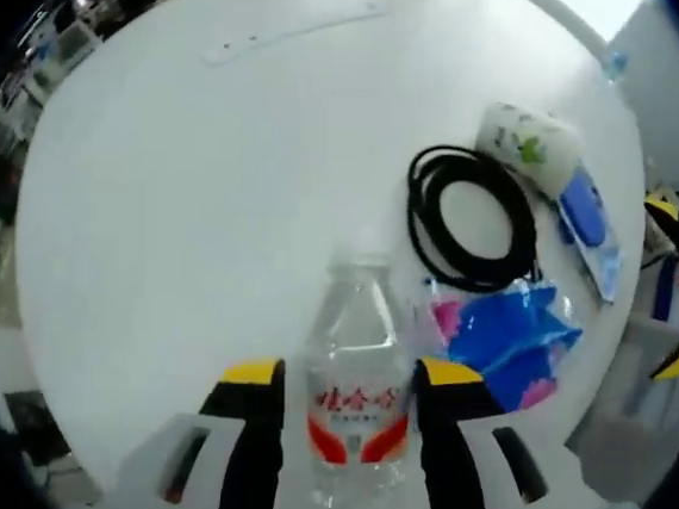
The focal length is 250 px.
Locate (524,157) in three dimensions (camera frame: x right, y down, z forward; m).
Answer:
(0.133, -0.070, 0.137)

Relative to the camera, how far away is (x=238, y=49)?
200 mm

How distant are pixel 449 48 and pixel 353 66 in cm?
15.5

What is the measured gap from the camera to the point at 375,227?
0.16 meters

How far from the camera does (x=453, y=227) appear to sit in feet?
0.55

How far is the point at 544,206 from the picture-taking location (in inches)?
7.05

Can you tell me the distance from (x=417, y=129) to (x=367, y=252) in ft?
0.37

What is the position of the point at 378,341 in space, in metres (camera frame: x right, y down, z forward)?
(0.016, 0.036, 0.100)

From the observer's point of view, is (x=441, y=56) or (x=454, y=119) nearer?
(x=454, y=119)

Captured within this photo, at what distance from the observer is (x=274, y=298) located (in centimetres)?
15.0

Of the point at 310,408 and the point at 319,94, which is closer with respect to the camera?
the point at 310,408

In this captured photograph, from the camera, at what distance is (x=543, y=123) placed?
0.12m

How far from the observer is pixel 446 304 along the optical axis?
0.15 m

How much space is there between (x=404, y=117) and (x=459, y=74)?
0.399 ft

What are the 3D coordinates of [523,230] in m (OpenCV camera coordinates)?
(0.139, -0.018, 0.155)

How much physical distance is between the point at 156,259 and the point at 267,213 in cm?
9.2

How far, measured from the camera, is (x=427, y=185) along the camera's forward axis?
6.41 inches

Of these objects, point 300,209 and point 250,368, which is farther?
point 300,209

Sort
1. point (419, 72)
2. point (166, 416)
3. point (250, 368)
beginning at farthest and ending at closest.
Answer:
point (419, 72) → point (166, 416) → point (250, 368)

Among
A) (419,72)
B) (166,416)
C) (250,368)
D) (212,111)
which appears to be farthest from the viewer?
(419,72)

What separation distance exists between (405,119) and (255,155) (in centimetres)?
12.4

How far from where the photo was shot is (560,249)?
171mm

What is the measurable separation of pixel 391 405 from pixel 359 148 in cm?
16.5
